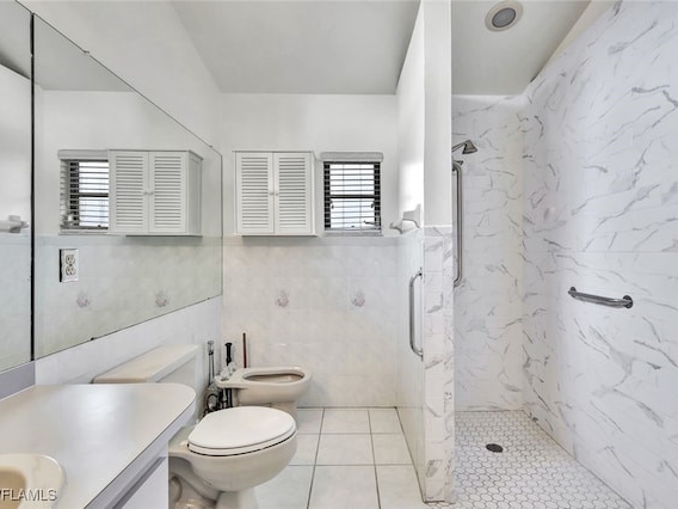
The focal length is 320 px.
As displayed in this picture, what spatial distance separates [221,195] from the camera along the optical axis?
8.88ft

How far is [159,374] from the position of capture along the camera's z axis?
1455mm

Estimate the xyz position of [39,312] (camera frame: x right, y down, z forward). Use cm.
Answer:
(-96, 19, 110)

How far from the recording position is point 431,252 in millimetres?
1666

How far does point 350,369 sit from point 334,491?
0.99 m

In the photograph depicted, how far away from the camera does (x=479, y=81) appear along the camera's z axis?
2.42 metres

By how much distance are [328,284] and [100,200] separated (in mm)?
1652

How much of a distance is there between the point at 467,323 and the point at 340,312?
3.37 feet

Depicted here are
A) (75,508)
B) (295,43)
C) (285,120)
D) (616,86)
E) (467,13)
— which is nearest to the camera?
(75,508)

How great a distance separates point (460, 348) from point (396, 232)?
106 cm

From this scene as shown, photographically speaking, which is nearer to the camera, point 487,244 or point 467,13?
point 467,13

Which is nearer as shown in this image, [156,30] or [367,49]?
[156,30]

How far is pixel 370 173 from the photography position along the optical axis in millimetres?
2694

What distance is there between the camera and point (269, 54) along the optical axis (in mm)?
2388

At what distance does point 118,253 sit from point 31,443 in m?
0.91

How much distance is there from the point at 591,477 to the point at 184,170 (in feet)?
9.79

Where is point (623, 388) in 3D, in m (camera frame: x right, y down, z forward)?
(1.44, 0.68, 1.56)

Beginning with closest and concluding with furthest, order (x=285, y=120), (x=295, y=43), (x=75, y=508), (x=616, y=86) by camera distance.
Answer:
(x=75, y=508), (x=616, y=86), (x=295, y=43), (x=285, y=120)

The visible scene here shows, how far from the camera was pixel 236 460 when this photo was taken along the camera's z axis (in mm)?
1354

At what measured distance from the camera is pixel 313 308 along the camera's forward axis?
2.70 metres

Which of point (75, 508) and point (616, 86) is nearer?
point (75, 508)

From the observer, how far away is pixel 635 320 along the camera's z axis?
1.50 m

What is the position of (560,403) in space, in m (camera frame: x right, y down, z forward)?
(1.46, 0.98, 2.06)
